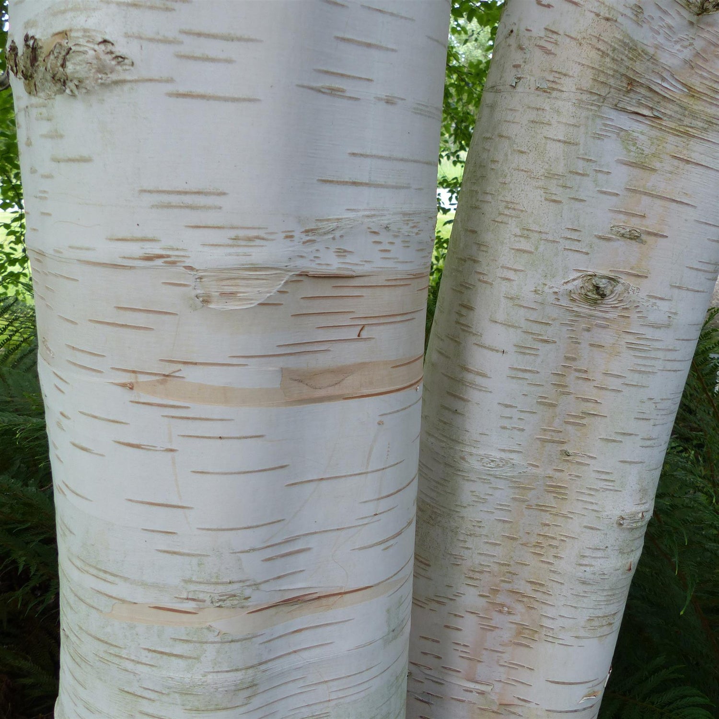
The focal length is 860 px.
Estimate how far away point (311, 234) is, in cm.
57.3
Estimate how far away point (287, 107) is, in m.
0.542
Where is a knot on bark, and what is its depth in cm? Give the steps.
Location: (64, 62)
Edges: (8, 66), (129, 59)
Size in the image = √((129 − 8)² + (66 − 59)²) = 121 px
Real size ≈ 7.5 cm
Distance = focal length × real size ÷ size in the image = 860 × 7.5 ÷ 121 = 53.3 cm
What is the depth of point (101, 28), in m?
0.525
